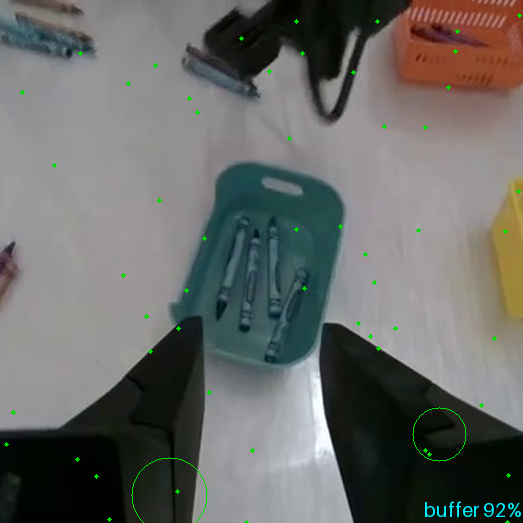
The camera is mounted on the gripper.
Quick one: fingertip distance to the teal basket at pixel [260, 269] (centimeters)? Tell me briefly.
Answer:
roughly 29.5 cm
